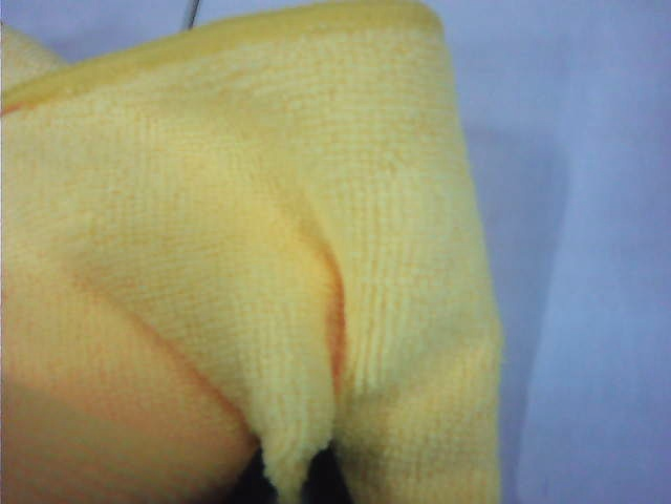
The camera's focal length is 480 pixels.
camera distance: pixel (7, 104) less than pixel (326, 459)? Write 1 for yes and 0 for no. 0
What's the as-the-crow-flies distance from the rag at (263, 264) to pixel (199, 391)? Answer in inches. approx. 1.3 inches
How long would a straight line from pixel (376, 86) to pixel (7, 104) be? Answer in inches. approx. 3.7 inches
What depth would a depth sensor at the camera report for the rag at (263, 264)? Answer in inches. approx. 4.2 inches
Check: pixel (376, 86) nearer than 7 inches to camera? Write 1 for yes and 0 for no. 1
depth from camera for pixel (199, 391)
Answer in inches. approx. 4.3 inches
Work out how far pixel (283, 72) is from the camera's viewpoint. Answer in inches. approx. 4.1 inches
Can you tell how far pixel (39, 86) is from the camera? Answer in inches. approx. 4.7 inches
